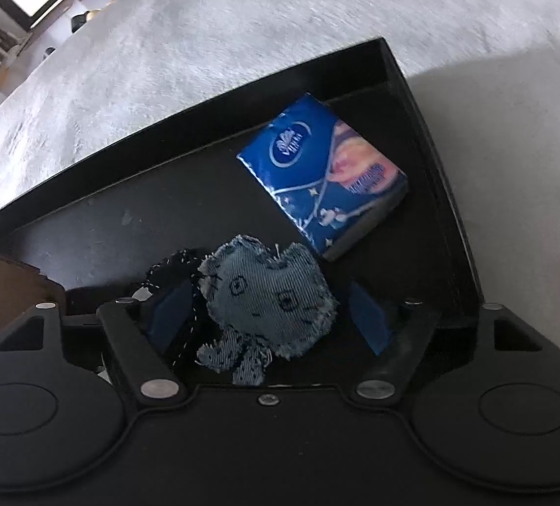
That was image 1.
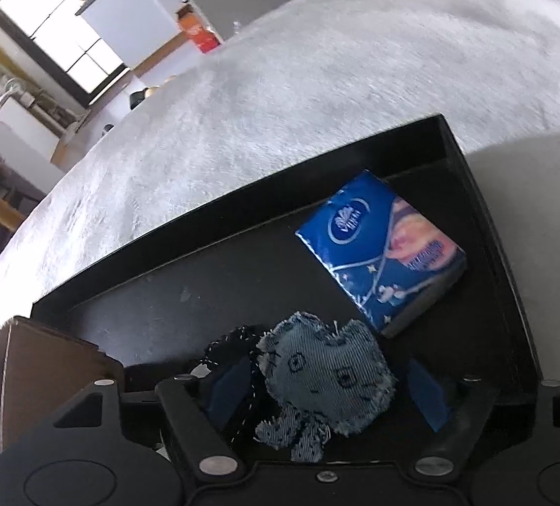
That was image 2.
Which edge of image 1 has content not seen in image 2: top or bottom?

bottom

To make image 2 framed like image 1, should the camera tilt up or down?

down

